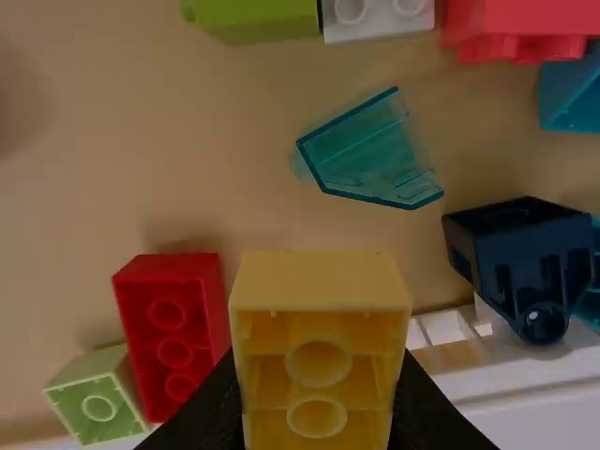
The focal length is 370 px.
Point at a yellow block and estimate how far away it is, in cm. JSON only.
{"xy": [319, 282], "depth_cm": 7.1}
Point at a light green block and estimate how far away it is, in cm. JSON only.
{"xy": [97, 398], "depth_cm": 14.7}
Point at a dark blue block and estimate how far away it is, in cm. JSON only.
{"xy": [520, 263], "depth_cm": 10.7}
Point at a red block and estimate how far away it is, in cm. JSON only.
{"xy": [173, 328], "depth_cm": 12.8}
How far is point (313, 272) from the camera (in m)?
0.07
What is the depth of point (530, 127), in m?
0.12
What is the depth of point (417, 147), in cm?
12.6
